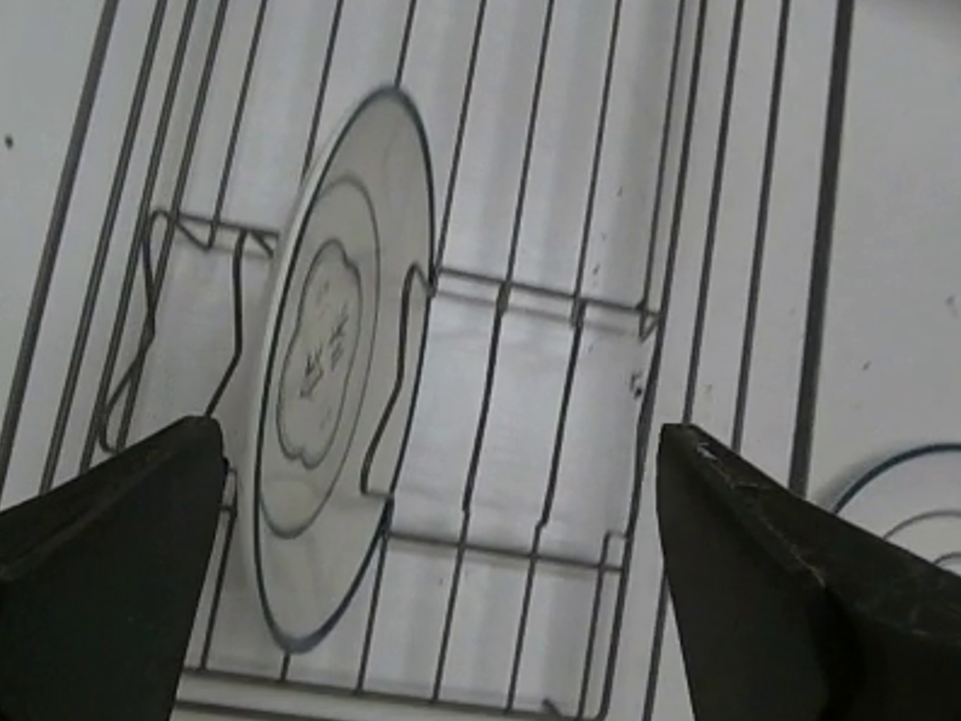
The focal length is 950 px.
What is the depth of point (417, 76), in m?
0.424
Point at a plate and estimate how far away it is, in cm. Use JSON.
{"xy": [337, 373], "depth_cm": 32.4}
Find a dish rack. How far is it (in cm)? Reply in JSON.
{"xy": [608, 6], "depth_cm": 44.9}
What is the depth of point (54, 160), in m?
0.387
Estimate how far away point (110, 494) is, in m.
0.108
